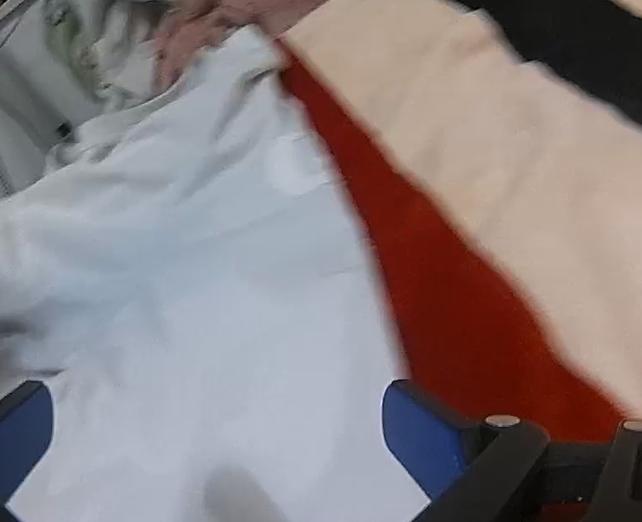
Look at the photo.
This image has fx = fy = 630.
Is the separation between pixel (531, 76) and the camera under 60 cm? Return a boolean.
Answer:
true
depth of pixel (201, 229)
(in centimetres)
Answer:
about 36.9 cm
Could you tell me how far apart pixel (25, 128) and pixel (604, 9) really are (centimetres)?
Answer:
about 129.9 cm
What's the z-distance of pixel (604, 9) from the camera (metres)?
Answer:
about 0.358 m
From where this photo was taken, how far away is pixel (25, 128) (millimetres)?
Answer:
about 1316 mm
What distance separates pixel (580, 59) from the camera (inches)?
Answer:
about 13.5 in
